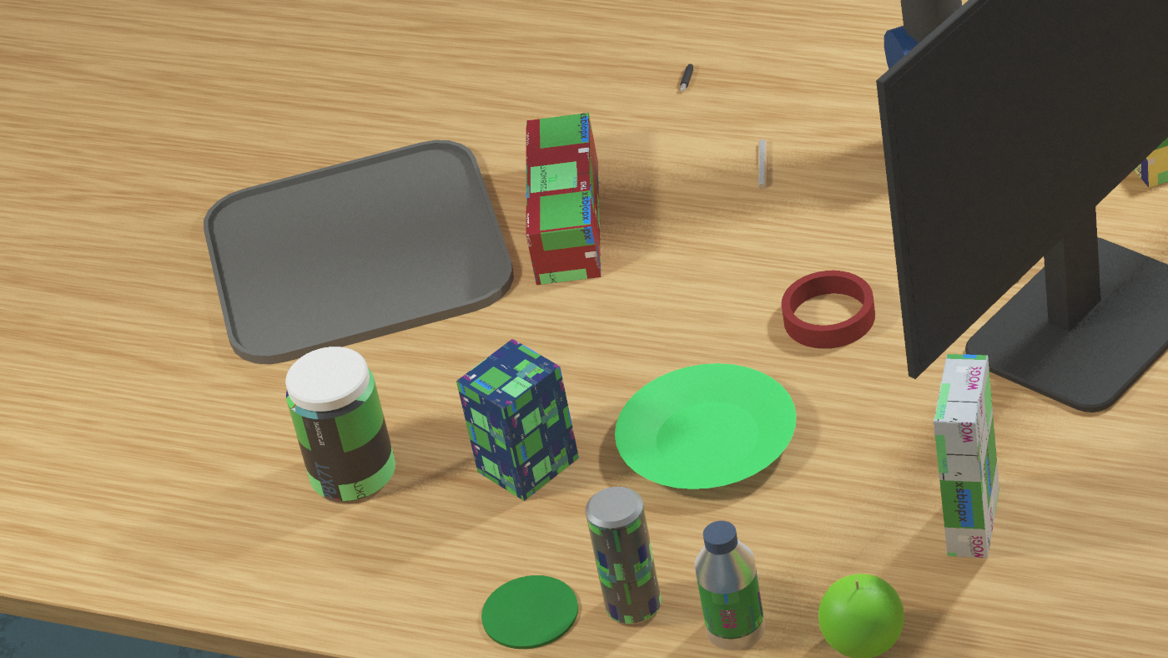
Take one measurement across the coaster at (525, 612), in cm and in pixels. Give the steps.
Actual span ≈ 9.0 cm
Endpoints: (482, 621), (577, 602)
Span in pixels = √((577 - 482)² + (621 - 602)²) = 97 px
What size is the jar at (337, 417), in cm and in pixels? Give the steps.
Actual span ≈ 15.3 cm
Endpoints: (318, 349), (361, 497)
Span in pixels = √((361 - 318)² + (497 - 349)²) = 154 px
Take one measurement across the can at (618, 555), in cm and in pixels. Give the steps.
Actual span ≈ 5.2 cm
Endpoints: (596, 560), (651, 549)
Span in pixels = √((651 - 596)² + (560 - 549)²) = 56 px
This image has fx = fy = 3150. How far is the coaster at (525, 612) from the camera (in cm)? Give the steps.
Distance from the camera = focal length × actual span / span in pixels = 3150 × 9.0 / 97 = 292.3 cm
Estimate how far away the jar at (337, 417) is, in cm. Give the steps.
Distance from the camera = focal length × actual span / span in pixels = 3150 × 15.3 / 154 = 313.0 cm
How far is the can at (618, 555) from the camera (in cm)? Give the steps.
Distance from the camera = focal length × actual span / span in pixels = 3150 × 5.2 / 56 = 292.5 cm
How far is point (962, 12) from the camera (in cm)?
273.4
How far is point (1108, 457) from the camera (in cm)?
298.9
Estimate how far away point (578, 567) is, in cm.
298.4
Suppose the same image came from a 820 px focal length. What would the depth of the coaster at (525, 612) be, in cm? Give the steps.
Distance from the camera = focal length × actual span / span in pixels = 820 × 9.0 / 97 = 76.1 cm
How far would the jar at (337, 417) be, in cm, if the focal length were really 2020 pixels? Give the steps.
Distance from the camera = focal length × actual span / span in pixels = 2020 × 15.3 / 154 = 200.7 cm
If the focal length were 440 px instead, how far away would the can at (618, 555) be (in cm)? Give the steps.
Distance from the camera = focal length × actual span / span in pixels = 440 × 5.2 / 56 = 40.9 cm
